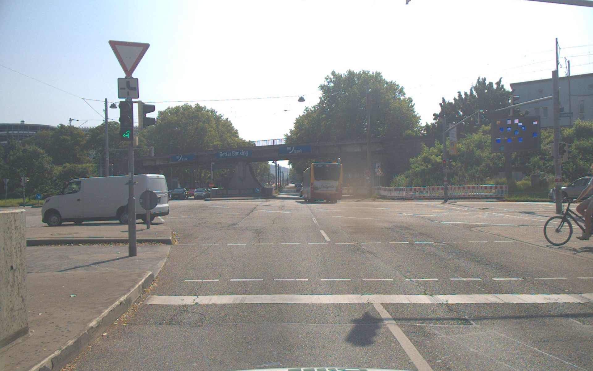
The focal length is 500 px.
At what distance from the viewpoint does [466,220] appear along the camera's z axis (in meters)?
19.6

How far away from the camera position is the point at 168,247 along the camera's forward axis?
12226 mm

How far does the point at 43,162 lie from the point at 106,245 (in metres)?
71.7

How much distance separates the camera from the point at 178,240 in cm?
1393

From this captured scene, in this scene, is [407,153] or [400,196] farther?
[407,153]

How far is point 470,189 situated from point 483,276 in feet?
114

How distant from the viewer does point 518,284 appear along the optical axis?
764 centimetres

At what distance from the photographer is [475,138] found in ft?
164

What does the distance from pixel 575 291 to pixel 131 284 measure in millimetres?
6212

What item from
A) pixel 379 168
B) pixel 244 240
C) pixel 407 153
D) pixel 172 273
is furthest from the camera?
pixel 407 153

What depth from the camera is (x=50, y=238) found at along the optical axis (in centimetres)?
1333

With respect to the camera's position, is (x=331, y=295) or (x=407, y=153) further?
(x=407, y=153)

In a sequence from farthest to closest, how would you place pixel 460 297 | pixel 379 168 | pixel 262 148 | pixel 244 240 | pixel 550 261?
pixel 262 148, pixel 379 168, pixel 244 240, pixel 550 261, pixel 460 297

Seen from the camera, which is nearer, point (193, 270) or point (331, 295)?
point (331, 295)

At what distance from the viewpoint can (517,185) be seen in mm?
40696

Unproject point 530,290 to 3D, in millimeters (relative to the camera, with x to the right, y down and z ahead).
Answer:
(3289, 1479, 7157)

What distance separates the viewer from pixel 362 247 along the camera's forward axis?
12269 millimetres

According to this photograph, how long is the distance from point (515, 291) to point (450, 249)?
4.81 m

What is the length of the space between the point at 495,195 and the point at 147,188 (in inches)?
1184

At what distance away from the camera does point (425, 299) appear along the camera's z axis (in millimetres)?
6837

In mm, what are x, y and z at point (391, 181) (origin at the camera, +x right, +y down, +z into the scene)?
(10315, -77, 57343)

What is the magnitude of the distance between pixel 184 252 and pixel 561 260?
26.2 ft

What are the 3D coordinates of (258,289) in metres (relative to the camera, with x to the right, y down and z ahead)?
(-0.62, 1.50, 7.36)
